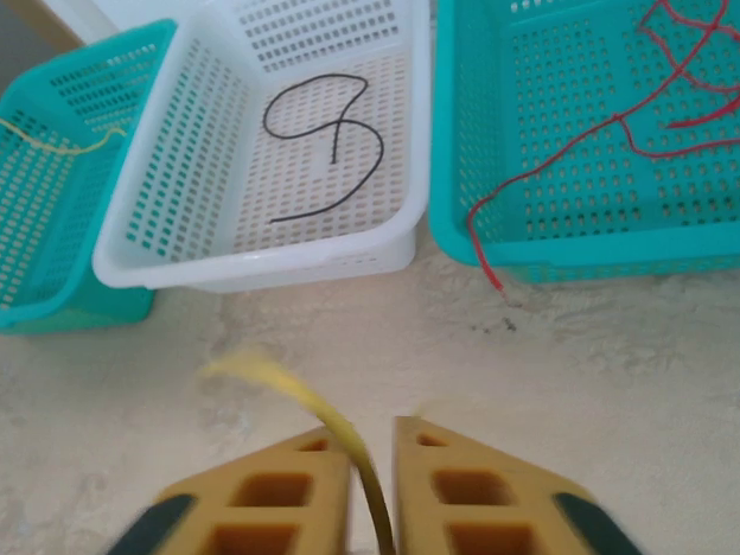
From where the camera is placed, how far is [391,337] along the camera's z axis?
35.5 centimetres

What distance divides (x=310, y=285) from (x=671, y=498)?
11.30 inches

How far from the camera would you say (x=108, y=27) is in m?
0.638

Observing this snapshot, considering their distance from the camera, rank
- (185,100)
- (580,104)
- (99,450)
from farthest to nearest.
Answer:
(185,100) → (99,450) → (580,104)

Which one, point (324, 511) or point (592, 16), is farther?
point (592, 16)

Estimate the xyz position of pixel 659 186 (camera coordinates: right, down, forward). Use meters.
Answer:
(0.206, -0.064, 0.328)

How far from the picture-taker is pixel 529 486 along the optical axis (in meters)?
0.066

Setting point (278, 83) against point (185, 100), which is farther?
point (278, 83)

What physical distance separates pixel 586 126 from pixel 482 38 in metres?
0.114

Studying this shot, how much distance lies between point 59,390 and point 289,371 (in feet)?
0.845

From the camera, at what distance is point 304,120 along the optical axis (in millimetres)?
496

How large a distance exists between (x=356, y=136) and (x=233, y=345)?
0.229 metres

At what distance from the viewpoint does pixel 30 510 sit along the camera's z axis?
1.326ft

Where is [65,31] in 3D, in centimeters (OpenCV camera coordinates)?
(-42.3, -34.2, 64.1)

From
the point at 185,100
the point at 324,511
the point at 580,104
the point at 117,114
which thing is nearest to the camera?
the point at 324,511

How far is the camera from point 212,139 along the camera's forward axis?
18.66 inches

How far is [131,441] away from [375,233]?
29.4 cm

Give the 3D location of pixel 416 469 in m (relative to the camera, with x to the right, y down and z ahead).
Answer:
(0.007, 0.029, 0.071)

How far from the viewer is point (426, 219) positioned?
390mm

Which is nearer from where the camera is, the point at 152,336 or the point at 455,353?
the point at 455,353

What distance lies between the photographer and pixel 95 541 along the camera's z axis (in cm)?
36.8

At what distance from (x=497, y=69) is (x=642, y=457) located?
1.079ft

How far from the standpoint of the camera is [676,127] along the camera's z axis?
0.325m
